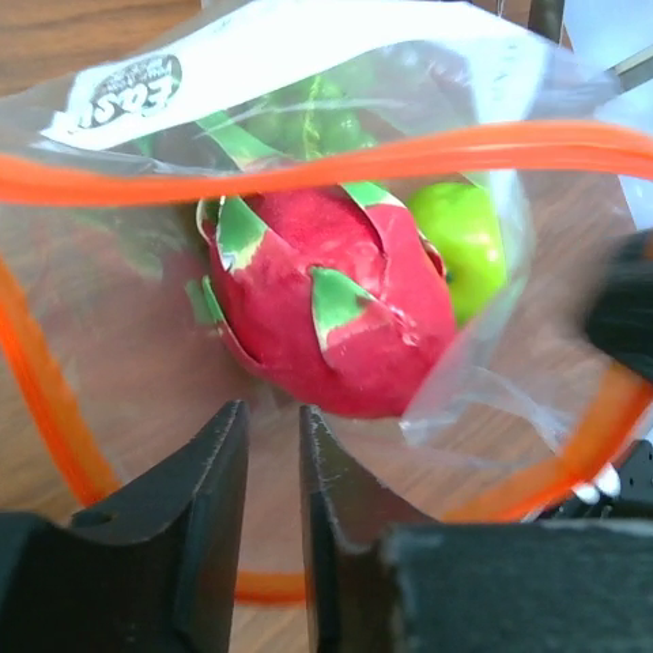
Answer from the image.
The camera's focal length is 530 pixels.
Slicing the image top to bottom at a point between the green apple at pixel (463, 238) and the red dragon-fruit toy at pixel (336, 313), would the red dragon-fruit toy at pixel (336, 313) be in the left or right half? -> left
If the camera were pointing due south, would the red dragon-fruit toy at pixel (336, 313) be west or east of the green apple at pixel (463, 238)? -> east
